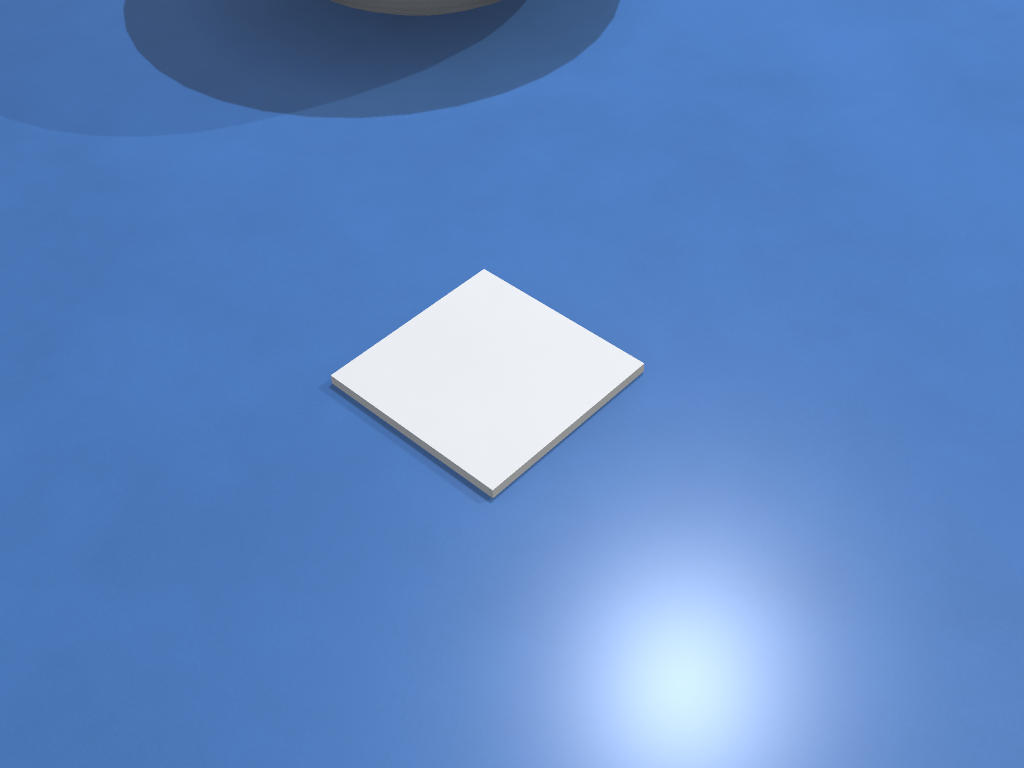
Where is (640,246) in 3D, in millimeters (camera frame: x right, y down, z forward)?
(39, -42, 367)

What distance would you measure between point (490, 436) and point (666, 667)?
0.077 meters

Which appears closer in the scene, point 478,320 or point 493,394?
point 493,394

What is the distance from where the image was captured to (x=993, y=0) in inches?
18.65

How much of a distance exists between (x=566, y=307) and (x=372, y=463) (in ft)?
0.258

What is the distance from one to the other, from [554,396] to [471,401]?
0.022 meters

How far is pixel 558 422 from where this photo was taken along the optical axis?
0.311 metres

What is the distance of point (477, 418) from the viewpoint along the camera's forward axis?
1.025 ft

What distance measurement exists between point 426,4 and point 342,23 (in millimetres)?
45

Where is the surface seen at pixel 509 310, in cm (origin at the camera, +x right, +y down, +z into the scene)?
(-0.1, -2.1, 34.2)

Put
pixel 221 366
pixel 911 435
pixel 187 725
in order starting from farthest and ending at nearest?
pixel 221 366, pixel 911 435, pixel 187 725

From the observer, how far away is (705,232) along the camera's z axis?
372mm

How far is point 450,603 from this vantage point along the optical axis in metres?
0.276

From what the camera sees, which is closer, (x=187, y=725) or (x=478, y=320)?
(x=187, y=725)

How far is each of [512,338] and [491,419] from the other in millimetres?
31

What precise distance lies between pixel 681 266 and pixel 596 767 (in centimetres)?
16.5

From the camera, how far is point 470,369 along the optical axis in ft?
1.068

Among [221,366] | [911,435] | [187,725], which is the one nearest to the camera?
[187,725]

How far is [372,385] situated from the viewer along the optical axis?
12.66 inches

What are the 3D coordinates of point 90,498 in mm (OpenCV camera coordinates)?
(-105, 29, 299)

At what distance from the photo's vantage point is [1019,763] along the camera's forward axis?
246 mm

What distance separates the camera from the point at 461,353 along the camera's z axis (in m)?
0.330

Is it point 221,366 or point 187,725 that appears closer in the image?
point 187,725
